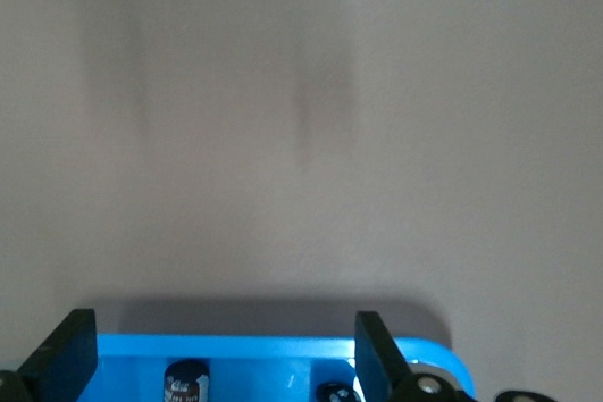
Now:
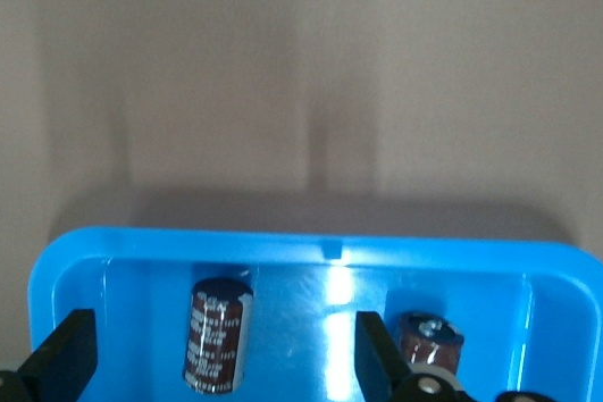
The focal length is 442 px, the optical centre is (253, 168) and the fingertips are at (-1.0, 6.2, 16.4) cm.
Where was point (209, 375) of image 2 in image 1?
out of view
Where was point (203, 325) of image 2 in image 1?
[171, 401]
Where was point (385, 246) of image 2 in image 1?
[306, 343]
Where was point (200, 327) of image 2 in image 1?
out of view
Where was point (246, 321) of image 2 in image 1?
[204, 397]
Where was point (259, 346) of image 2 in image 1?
out of view
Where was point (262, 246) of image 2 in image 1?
[216, 345]
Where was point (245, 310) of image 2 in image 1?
[202, 389]
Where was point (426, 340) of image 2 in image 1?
out of view
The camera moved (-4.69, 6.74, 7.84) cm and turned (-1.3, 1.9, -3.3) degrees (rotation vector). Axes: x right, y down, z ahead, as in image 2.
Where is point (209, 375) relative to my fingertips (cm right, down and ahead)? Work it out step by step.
Same point in image 1: out of view, so can't triangulate
Depth by eye ≈ 20.0 cm
Right of the camera = (x − centre x) × depth / focal length = (209 − 253) × 20.0 / 442 = -2.0 cm
Down from the camera = (y − centre y) × depth / focal length = (375 − 168) × 20.0 / 442 = 9.4 cm
Offset = (right, down, depth) − fingertips = (-2.0, 9.4, 20.0) − (-1.0, 6.2, 16.4) = (-1.0, 3.2, 3.6) cm
If I closed now, would that point be between the fingertips? no
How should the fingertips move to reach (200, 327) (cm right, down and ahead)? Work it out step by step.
Same point in image 1: out of view, so can't triangulate
Depth by eye ≈ 19.7 cm
Right of the camera = (x − centre x) × depth / focal length = (200 − 253) × 19.7 / 442 = -2.4 cm
Down from the camera = (y − centre y) × depth / focal length = (327 − 168) × 19.7 / 442 = 7.1 cm
Offset = (right, down, depth) − fingertips = (-2.4, 7.1, 19.7) − (-1.0, 6.2, 16.4) = (-1.4, 0.9, 3.3) cm
If I closed now, would that point be between the fingertips? no
